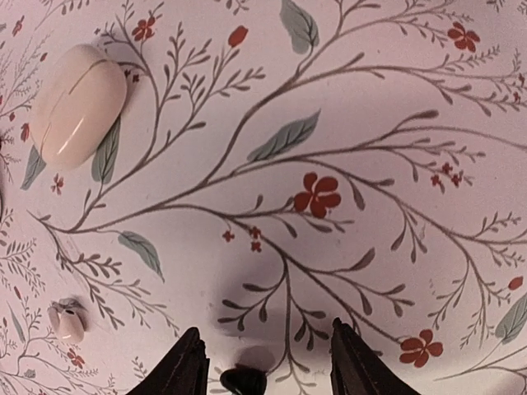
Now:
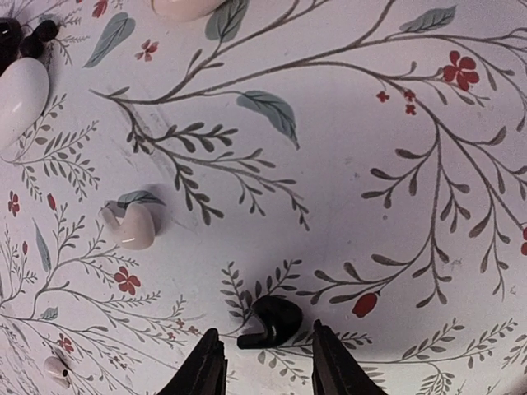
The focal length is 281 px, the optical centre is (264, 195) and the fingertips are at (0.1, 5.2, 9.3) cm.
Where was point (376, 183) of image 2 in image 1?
[228, 312]
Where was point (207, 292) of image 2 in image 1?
[126, 374]
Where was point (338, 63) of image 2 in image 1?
[188, 206]
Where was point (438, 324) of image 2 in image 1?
out of view
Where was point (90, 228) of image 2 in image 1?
[45, 318]
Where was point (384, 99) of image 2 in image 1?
[229, 238]
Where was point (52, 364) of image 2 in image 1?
out of view
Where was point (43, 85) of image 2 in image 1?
out of view
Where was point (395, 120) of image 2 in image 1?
[241, 258]
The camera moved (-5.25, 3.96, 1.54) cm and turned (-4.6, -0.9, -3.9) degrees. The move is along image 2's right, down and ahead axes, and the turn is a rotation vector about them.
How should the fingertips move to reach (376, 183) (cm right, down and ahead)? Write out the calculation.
In image 1: (228, 312)
Lens distortion: small
With the camera's turn undone = (228, 312) rotated by (4.6, 0.9, 3.9) degrees = (227, 284)
Disparity in x = 227 - 376 = -149 px
Pixels from centre = 227 - 264 = -37 px
Depth = (focal length * move right - pixels from centre * move ahead) / disparity = (281 * (-5.25) - (-37) * 1.54) / (-149) = (-1475.25 - (-56.98)) / (-149) = -1418.27 / (-149) = 9.5 cm
Right of the camera ≈ 4.0 cm
Down from the camera ≈ -0.4 cm
Offset = (right, down, depth) - fingertips = (4.0, -0.4, 9.5) - (0.1, 5.2, 9.3) = (3.9, -5.6, 0.2) cm
Between the fingers? no
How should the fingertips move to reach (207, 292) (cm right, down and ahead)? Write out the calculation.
In image 1: (126, 374)
Lens distortion: too large to triangulate
Depth ≈ 10.6 cm
Right of the camera ≈ -2.3 cm
Down from the camera ≈ 3.9 cm
Offset = (right, down, depth) - fingertips = (-2.3, 3.9, 10.6) - (0.1, 5.2, 9.3) = (-2.4, -1.3, 1.3) cm
Between the fingers? no
